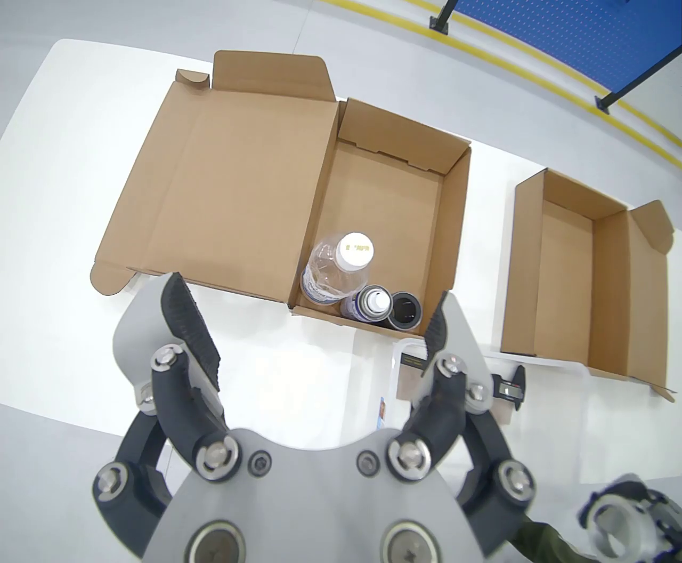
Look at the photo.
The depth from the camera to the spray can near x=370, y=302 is 29.9 cm.
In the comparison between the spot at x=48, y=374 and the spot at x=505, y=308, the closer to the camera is the spot at x=48, y=374.
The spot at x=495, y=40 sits 167.1 cm from the camera.
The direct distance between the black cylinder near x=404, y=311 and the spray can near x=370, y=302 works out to 6.5 cm.
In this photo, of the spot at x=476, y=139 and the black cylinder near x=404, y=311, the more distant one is the spot at x=476, y=139.
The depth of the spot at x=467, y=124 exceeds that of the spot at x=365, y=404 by 112.7 cm.
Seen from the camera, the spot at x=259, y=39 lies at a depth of 133.5 cm.
